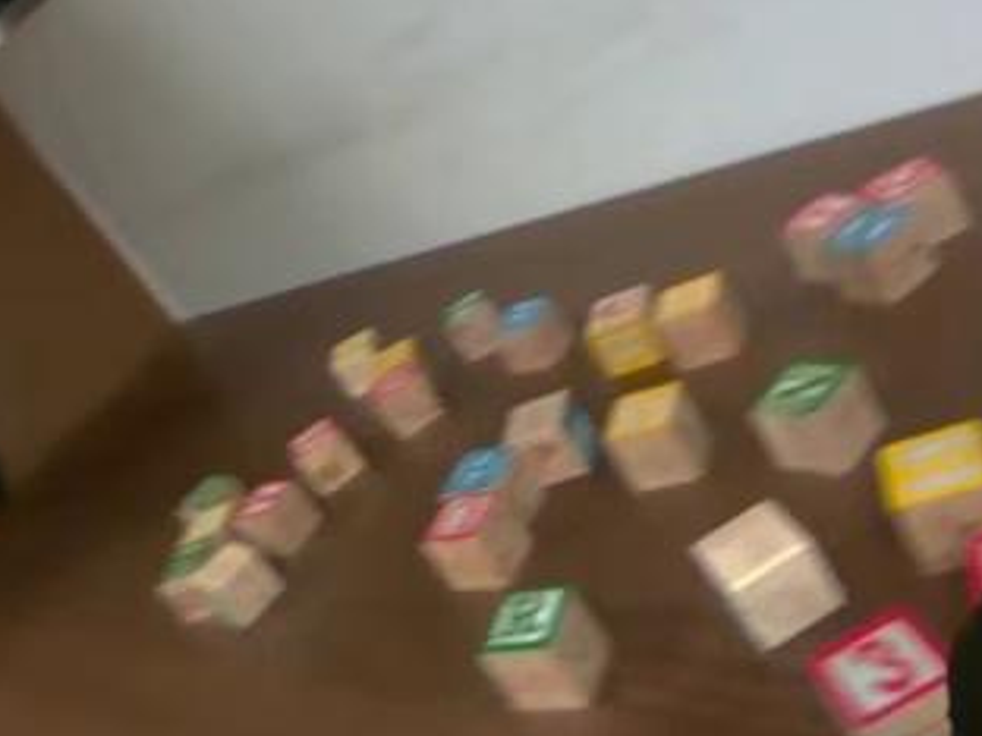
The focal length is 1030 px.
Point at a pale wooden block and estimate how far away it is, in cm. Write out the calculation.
Pixel: (760, 558)
Edges: (724, 604), (813, 545)
Apparent size = sqrt((813 - 724)**2 + (604 - 545)**2) = 107 px
Physical size ~ 3.4 cm
Distance = focal length * physical size / apparent size = 1030 * 3.4 / 107 = 32.7 cm
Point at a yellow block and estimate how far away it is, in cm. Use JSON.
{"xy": [936, 463], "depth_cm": 31.9}
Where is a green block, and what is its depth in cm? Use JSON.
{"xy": [810, 379], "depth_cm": 39.1}
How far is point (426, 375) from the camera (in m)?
0.63
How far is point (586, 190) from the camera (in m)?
0.76
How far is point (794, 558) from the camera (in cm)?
32.4
